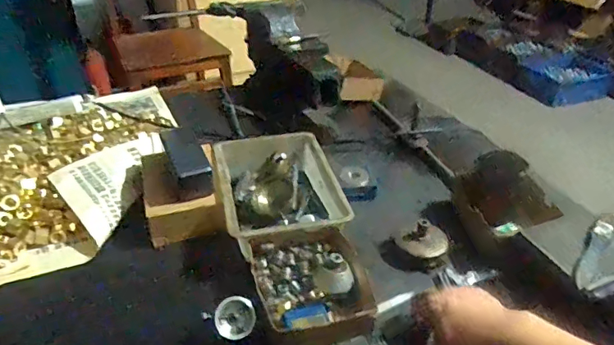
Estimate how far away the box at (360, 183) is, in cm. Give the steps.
Endpoints: (339, 182), (376, 182)
Actual size ≈ 6.2 cm
Size in pixels = 376 − 339 = 37 px
Focal length ≈ 480 px
Depth = focal length × actual size / size in pixels = 480 × 6.2 / 37 = 80.4 cm
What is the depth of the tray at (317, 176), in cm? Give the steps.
Endpoints: (224, 220), (340, 185)
Actual size ≈ 19.0 cm
Size in pixels = √((340 − 224)² + (220 − 185)²) = 121 px
Depth = focal length × actual size / size in pixels = 480 × 19.0 / 121 = 75.4 cm
